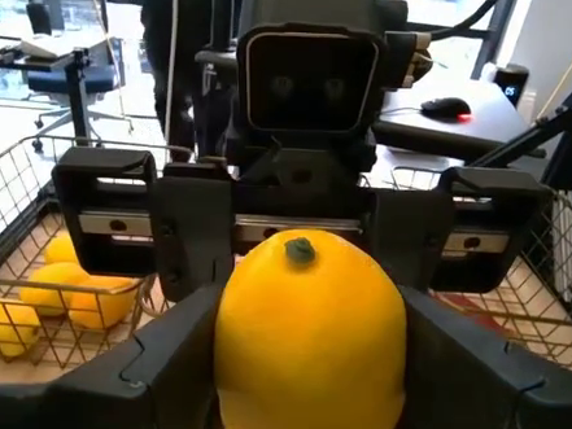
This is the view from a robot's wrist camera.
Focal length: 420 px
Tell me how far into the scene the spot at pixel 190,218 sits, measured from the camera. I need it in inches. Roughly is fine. 6
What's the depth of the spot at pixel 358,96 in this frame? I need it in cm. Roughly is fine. 16
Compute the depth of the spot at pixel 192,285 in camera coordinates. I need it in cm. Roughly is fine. 16
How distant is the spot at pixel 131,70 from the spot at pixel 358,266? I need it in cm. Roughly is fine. 323
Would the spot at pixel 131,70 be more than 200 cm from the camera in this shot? Yes
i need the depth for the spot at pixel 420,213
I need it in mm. 145
